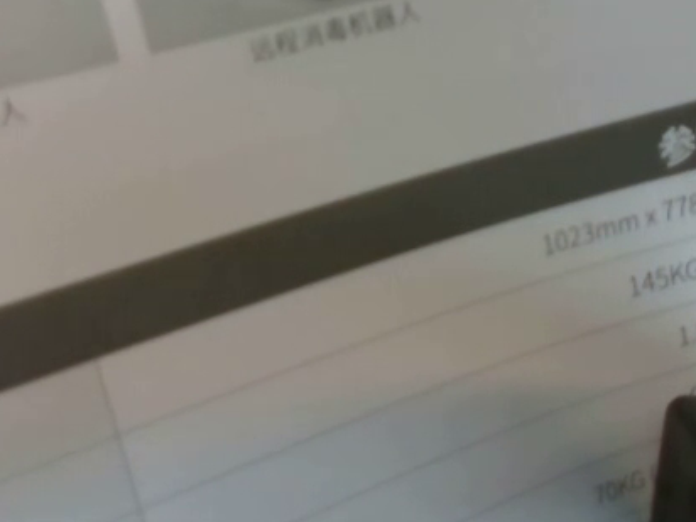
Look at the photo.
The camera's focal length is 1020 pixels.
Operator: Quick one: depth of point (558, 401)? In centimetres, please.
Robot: 11 cm
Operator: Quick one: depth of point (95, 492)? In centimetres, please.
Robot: 10 cm
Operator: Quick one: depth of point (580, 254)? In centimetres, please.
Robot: 11 cm
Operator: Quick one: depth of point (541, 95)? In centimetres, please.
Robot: 11 cm
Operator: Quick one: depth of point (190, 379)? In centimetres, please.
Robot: 10 cm
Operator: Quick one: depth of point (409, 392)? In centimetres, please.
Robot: 11 cm
